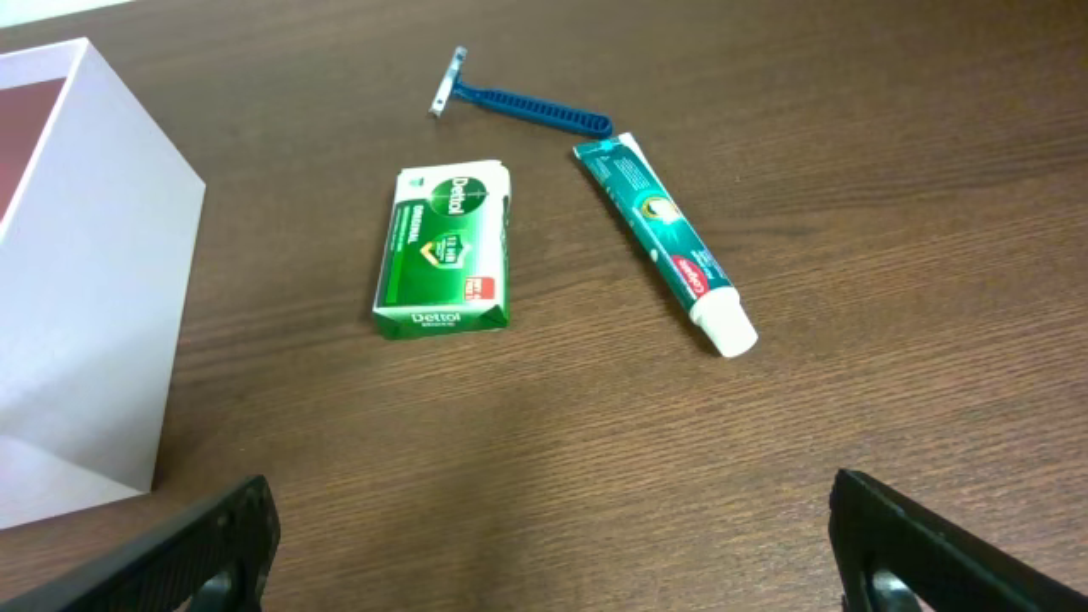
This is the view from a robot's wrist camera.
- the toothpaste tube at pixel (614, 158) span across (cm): 2.3
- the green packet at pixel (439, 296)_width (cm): 5.6
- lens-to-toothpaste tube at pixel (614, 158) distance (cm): 29.3
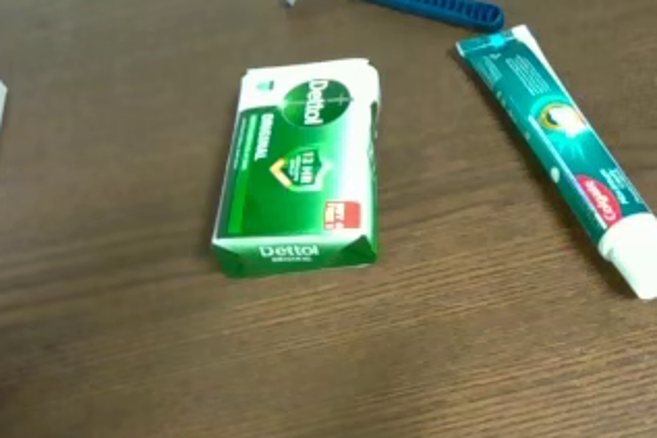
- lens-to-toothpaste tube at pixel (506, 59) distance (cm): 29.1
